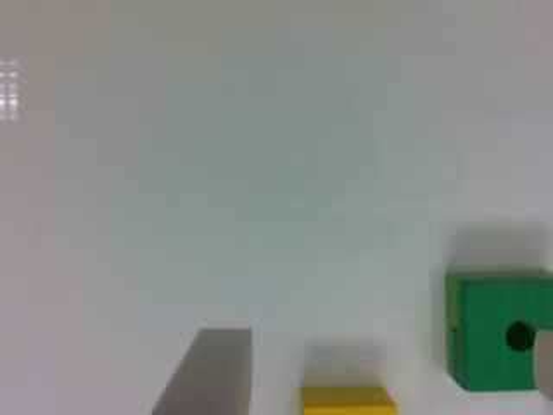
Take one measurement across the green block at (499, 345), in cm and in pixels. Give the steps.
True span ≈ 5.8 cm
Edge pixels: (499, 272), (499, 389)
Span in pixels = 389 − 272 = 117 px
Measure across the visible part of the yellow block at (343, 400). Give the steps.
True span ≈ 4.6 cm
Edge pixels: (301, 400), (391, 400)
Span in pixels = 391 − 301 = 90 px
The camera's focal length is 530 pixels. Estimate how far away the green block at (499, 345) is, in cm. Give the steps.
Depth = focal length × true span ÷ span in pixels = 530 × 5.8 ÷ 117 = 26.3 cm
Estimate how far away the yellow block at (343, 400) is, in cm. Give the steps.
Depth = focal length × true span ÷ span in pixels = 530 × 4.6 ÷ 90 = 27.1 cm
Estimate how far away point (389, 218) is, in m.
0.293
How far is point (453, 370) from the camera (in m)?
0.282
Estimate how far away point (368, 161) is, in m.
0.293
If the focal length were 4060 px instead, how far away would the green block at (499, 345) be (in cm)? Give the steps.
Depth = focal length × true span ÷ span in pixels = 4060 × 5.8 ÷ 117 = 201.3 cm
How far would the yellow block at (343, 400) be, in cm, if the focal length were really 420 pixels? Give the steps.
Depth = focal length × true span ÷ span in pixels = 420 × 4.6 ÷ 90 = 21.5 cm
